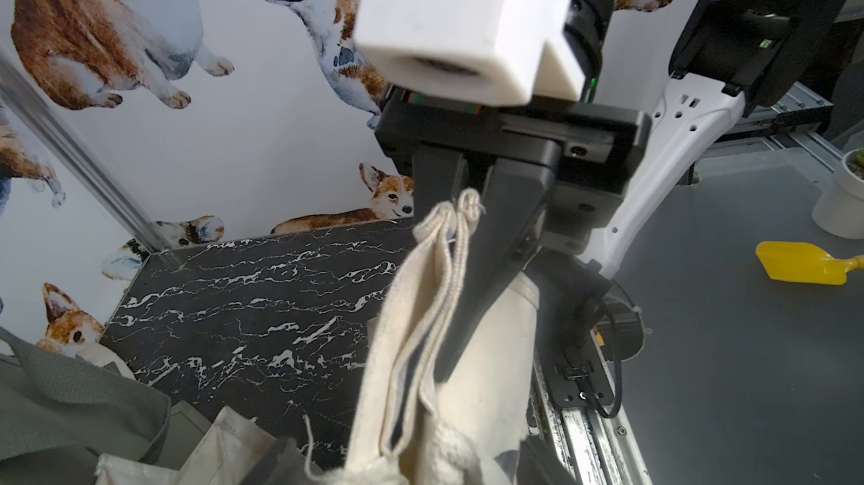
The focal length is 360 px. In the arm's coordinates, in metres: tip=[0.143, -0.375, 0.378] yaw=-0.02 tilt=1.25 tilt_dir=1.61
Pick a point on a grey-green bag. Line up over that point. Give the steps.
Grey-green bag: pixel (8, 424)
Going straight down, the gripper lands at: (413, 461)
Offset right in the image ≈ -0.271 m
Offset up in the image ≈ 0.056 m
Image right, in the arm's axes = (cos(yaw), sin(yaw)) = (cos(-0.02), sin(-0.02)) = (1.000, -0.020)
Image up, in the arm's axes = (-sin(yaw), cos(yaw)) = (0.020, 1.000)
Move = offset right × image right + offset up × image up = -0.271 × (1.000, -0.020) + 0.056 × (0.020, 1.000) = (-0.270, 0.061) m
New position = tip + move = (0.143, -0.375) + (-0.270, 0.061) = (-0.127, -0.314) m
Distance to move = √((-0.270)² + 0.061²) = 0.277 m
Already lined up (within 0.02 m)? 0.277 ≥ 0.02, so no
